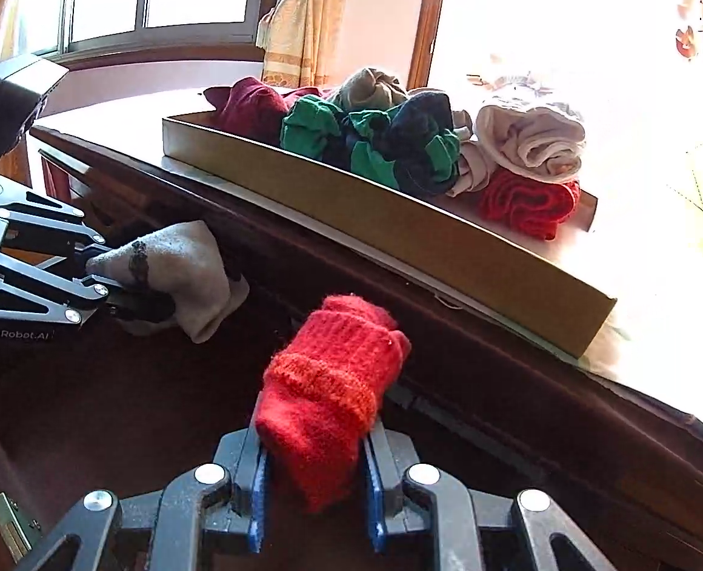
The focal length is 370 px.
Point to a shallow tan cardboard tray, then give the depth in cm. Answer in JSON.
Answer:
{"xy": [428, 247], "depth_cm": 16.2}

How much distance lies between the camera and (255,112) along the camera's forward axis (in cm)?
26.4

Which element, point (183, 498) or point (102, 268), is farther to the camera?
point (102, 268)

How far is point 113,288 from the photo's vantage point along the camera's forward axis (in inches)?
6.50

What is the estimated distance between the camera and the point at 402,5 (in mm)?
994

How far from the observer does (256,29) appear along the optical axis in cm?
113.2

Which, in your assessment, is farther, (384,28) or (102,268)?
(384,28)

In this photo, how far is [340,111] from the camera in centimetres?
24.2

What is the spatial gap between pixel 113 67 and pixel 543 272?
1.764 meters

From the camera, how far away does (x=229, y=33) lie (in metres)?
1.141

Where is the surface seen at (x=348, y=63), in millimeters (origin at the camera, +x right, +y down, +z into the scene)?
(10, -757, 1117)

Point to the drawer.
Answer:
(95, 409)

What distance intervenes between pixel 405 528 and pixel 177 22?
1.823 meters

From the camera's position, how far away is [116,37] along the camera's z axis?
1172mm

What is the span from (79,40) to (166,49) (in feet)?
2.227

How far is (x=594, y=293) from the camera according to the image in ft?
0.388

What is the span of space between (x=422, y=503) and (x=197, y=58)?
4.987ft

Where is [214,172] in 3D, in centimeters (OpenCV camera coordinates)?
(-9.1, -7.8, 23.3)
